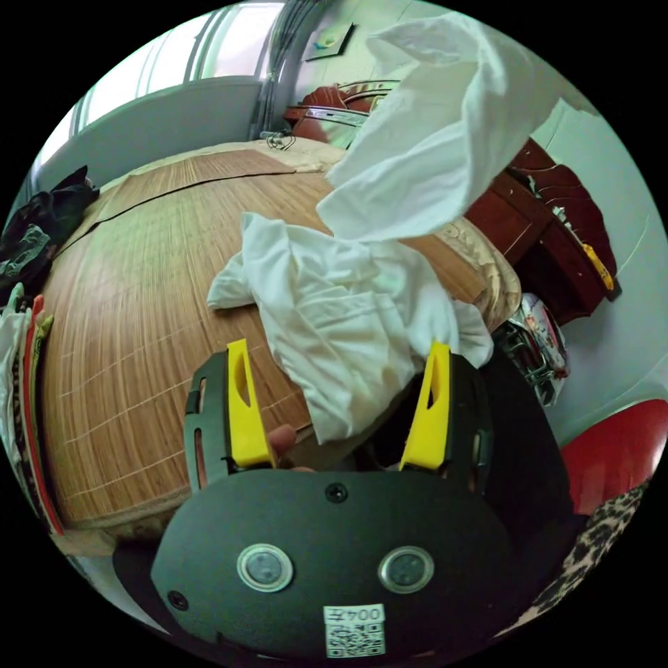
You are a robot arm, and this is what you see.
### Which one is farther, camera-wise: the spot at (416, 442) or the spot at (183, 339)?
the spot at (183, 339)

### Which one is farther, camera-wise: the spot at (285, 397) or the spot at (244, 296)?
the spot at (244, 296)

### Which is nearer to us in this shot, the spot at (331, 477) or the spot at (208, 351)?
the spot at (331, 477)

